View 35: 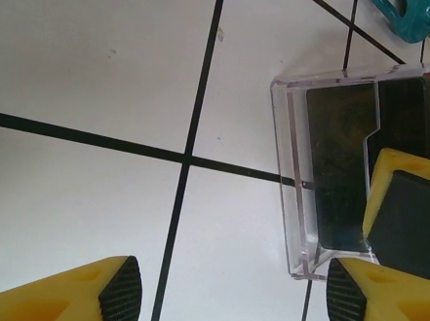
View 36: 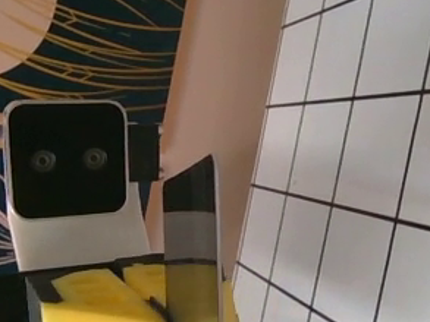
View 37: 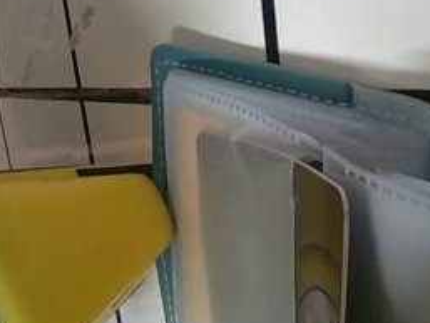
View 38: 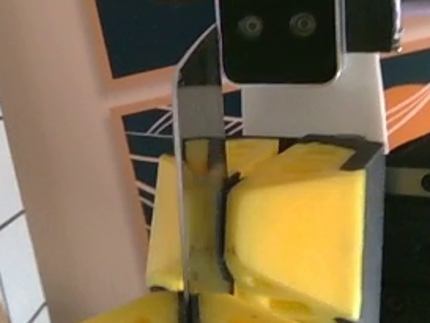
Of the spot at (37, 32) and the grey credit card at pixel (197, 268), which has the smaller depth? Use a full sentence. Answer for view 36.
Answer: From the camera's viewpoint, the closer of the spot at (37, 32) and the grey credit card at pixel (197, 268) is the grey credit card at pixel (197, 268).
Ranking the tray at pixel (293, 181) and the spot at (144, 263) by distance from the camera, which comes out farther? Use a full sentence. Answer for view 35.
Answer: Between the tray at pixel (293, 181) and the spot at (144, 263), the more distant from the lens is the tray at pixel (293, 181).
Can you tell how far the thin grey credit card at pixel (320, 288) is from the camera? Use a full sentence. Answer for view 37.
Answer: In camera coordinates, the thin grey credit card at pixel (320, 288) has a depth of 9.4 cm.
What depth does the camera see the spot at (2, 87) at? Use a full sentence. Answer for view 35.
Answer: Seen from the camera, the spot at (2, 87) lies at a depth of 11.6 cm.
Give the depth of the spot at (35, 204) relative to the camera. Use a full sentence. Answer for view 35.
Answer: The distance between the lens and the spot at (35, 204) is 12.5 cm.
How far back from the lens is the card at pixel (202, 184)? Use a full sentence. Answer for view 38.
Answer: The camera sees the card at pixel (202, 184) at a depth of 11.7 cm.
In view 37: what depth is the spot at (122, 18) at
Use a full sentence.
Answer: Looking through the camera, the spot at (122, 18) is about 16.8 cm away.
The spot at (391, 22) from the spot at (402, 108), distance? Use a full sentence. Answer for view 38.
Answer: In the real scene, the spot at (391, 22) and the spot at (402, 108) are separated by 49.1 cm, point to point.
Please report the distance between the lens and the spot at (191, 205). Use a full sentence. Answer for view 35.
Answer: Relative to the camera, the spot at (191, 205) sits at a depth of 16.4 cm.
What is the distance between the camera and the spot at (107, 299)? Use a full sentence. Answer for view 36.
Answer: Relative to the camera, the spot at (107, 299) sits at a depth of 14.8 cm.
